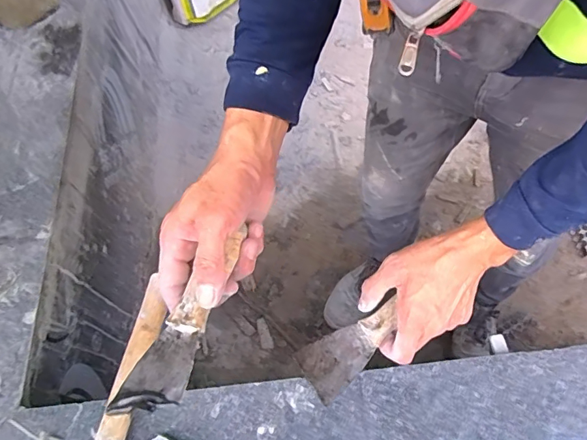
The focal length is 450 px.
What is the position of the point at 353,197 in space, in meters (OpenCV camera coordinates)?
(0.184, -0.066, 1.320)

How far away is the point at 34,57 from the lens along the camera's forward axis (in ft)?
2.703

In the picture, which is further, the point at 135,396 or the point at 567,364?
the point at 567,364

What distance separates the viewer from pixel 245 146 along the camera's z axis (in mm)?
378

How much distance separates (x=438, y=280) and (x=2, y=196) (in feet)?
2.068

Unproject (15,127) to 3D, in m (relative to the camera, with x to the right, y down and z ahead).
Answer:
(-0.433, -0.144, 0.752)

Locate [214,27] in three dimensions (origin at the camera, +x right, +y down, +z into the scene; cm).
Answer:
(-28.6, -72.7, 175.4)

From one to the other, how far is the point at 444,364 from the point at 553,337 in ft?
2.568

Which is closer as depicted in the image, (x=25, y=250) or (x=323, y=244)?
(x=25, y=250)

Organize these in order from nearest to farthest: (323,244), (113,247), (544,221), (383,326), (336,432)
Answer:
(544,221), (383,326), (336,432), (113,247), (323,244)

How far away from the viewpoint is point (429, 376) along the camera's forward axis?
1.742 feet

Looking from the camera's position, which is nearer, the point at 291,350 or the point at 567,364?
the point at 567,364

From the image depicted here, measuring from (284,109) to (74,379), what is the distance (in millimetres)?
635

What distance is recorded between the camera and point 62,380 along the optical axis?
73.7cm

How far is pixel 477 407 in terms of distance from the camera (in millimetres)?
512

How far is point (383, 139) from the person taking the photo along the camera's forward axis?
2.264 feet

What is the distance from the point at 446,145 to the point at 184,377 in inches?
21.12

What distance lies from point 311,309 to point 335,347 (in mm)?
736

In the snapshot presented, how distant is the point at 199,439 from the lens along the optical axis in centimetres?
51.4

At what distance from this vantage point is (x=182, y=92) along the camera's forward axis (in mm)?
1559

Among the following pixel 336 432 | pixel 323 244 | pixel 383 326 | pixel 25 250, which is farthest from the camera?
pixel 323 244

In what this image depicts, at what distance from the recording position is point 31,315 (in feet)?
1.978

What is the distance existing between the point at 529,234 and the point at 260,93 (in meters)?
0.267
